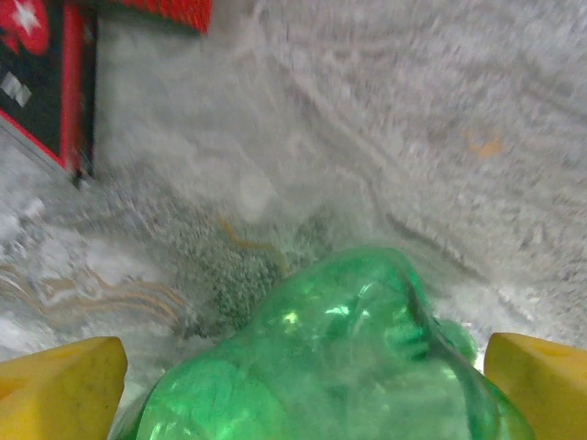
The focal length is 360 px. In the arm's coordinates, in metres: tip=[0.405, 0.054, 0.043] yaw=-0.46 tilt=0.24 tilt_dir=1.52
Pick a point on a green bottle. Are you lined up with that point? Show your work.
Green bottle: at (348, 368)
Where the gripper would land: (308, 324)
Gap right in the picture ≈ 0.012 m
Gap up in the picture ≈ -0.009 m
Picture right, in the arm's axes = (cos(yaw), sin(yaw)) = (cos(-0.46), sin(-0.46)) = (0.896, -0.444)
Picture up, in the arm's axes = (-sin(yaw), cos(yaw)) = (0.444, 0.896)
Move = gap right * picture right + gap up * picture up = 0.012 * (0.896, -0.444) + (-0.009) * (0.444, 0.896) = (0.007, -0.013) m
New position = tip + move = (0.405, 0.054) + (0.007, -0.013) = (0.412, 0.041) m
Distance to move = sqrt(0.007^2 + (-0.013)^2) = 0.015 m
Lined up (within 0.02 m)? 0.015 < 0.02, so yes
